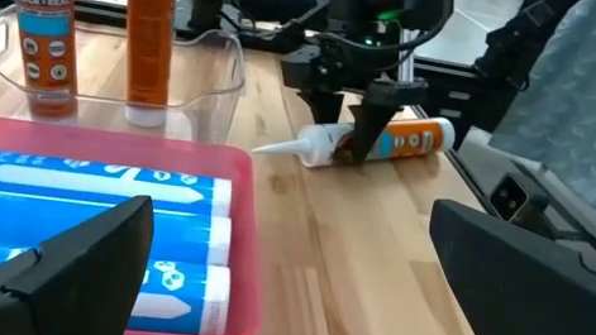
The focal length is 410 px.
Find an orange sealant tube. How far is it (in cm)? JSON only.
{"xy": [142, 109], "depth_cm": 37.1}
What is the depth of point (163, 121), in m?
0.380
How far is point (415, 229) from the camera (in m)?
0.432
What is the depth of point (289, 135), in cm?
54.5
